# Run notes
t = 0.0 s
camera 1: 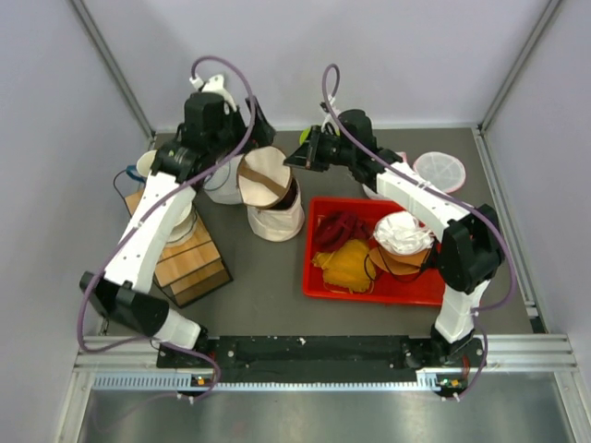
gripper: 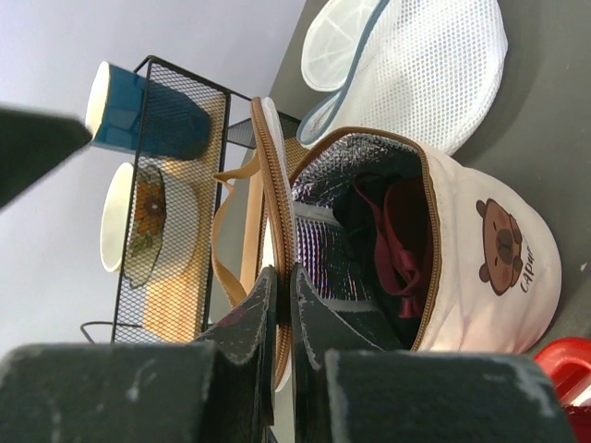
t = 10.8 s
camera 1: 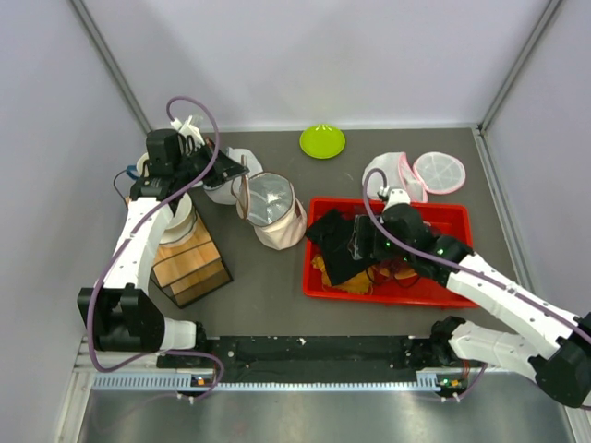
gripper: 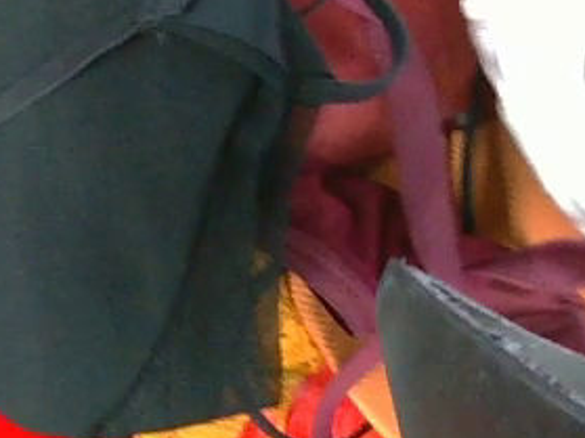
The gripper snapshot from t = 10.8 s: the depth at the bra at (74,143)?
Looks like 0.160 m.
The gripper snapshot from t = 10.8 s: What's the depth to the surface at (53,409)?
I'd estimate 0.196 m.
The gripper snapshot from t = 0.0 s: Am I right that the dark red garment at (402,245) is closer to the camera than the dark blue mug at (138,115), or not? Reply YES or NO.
YES
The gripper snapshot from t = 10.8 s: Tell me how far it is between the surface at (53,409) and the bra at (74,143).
The distance is about 0.073 m.
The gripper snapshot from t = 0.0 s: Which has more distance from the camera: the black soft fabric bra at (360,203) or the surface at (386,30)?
The surface at (386,30), I'd say.
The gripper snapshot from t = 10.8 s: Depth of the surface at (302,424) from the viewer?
I'd say 0.265 m.
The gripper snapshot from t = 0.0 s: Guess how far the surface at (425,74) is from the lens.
Approximately 0.339 m.
